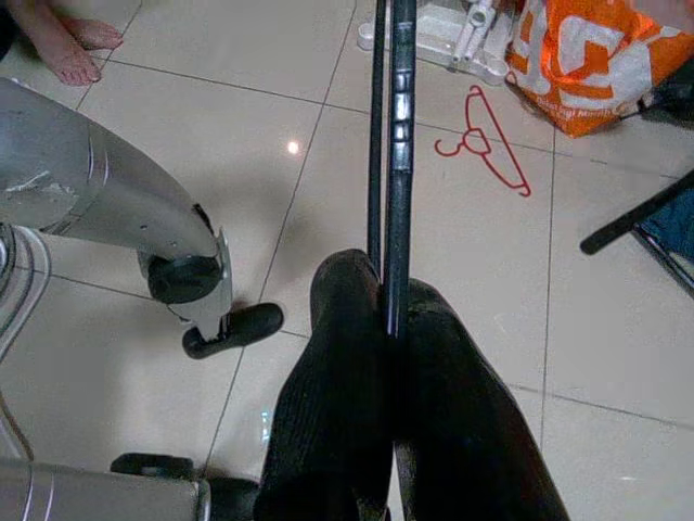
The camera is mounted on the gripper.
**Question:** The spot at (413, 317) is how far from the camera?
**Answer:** 74 millimetres

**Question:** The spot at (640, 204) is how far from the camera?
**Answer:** 950 millimetres

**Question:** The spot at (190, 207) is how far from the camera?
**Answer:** 488 millimetres

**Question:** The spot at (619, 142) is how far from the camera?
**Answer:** 1034 millimetres

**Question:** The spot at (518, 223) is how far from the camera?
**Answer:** 951 millimetres

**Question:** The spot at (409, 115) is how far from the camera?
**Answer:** 75 millimetres

